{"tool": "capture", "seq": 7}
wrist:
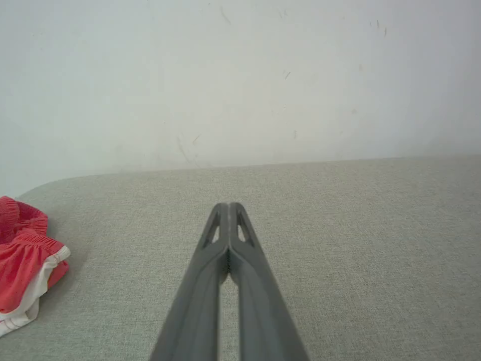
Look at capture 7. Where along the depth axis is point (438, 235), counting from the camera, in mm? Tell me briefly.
About 273 mm from the camera.

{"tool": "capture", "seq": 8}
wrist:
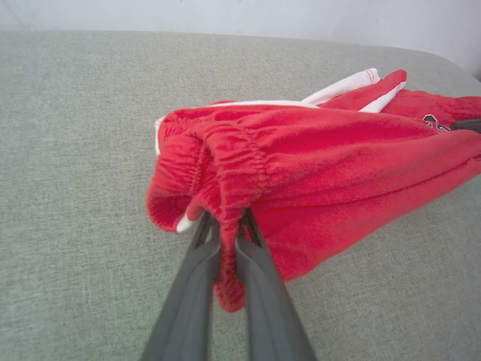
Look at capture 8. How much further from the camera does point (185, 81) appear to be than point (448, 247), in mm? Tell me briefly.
Approximately 48 mm.

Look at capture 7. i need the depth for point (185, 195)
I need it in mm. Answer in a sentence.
The camera is 368 mm from point (185, 195).

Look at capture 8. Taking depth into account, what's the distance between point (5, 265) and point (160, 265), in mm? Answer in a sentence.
That's roughly 81 mm.

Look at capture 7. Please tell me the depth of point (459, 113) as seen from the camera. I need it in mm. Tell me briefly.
Approximately 564 mm.

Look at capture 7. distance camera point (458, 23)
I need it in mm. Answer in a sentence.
The camera is 460 mm from point (458, 23).

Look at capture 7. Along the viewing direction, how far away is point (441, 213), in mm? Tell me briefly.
304 mm from the camera.

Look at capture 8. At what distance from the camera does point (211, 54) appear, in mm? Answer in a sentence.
The depth is 291 mm.

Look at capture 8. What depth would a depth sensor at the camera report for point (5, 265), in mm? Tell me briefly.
Somewhere near 123 mm.

